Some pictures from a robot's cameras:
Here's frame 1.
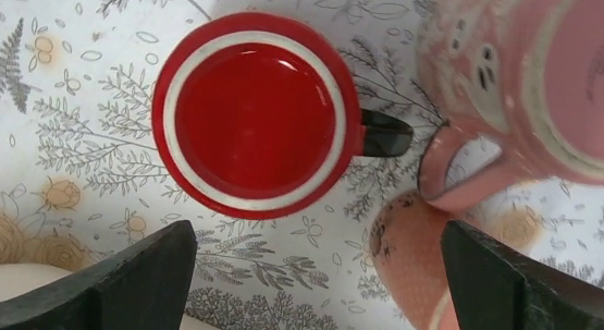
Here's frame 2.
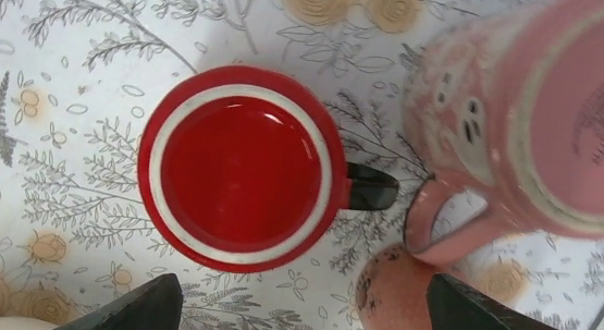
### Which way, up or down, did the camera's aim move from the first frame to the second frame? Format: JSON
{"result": "up"}

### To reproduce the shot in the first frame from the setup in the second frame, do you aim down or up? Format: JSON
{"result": "down"}

